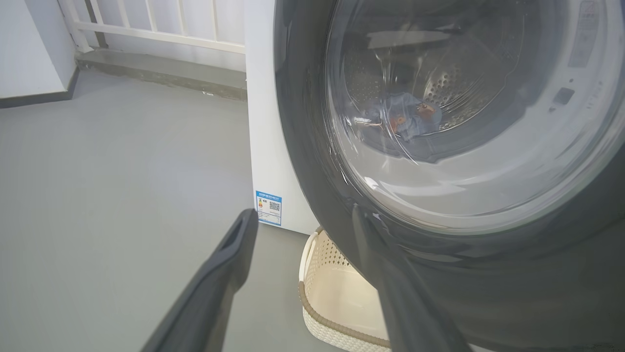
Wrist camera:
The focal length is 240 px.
the spot at (144, 39) depth (meters): 1.204
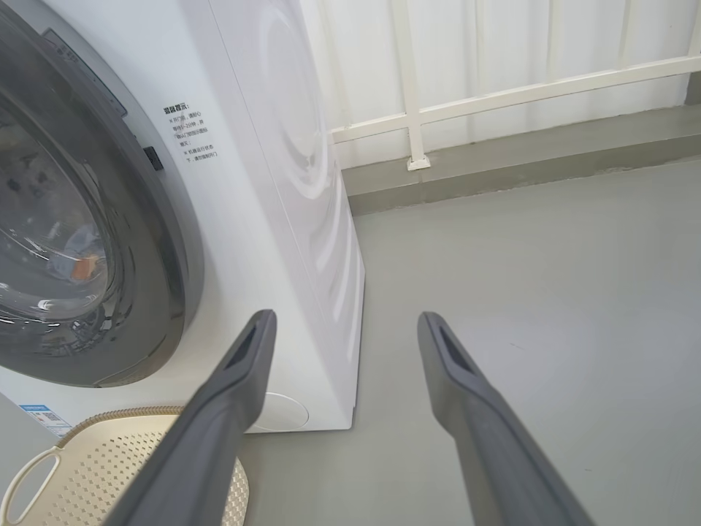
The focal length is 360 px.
the spot at (579, 96) depth (meters): 1.051
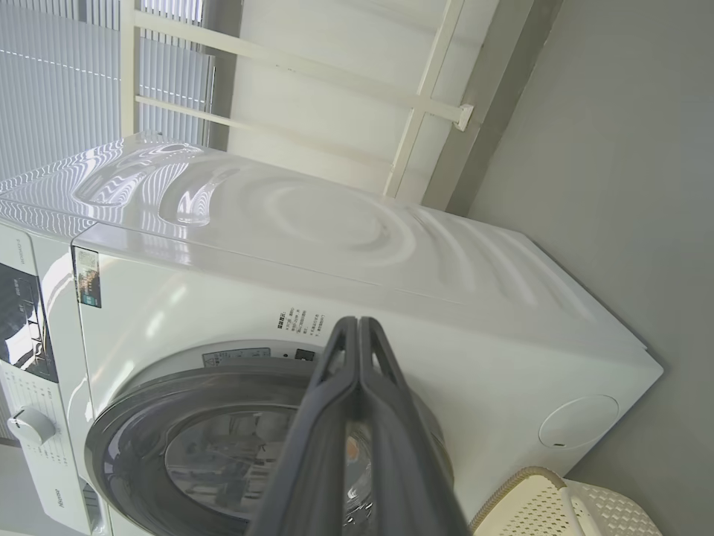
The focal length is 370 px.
the spot at (437, 170) depth (meters): 1.117
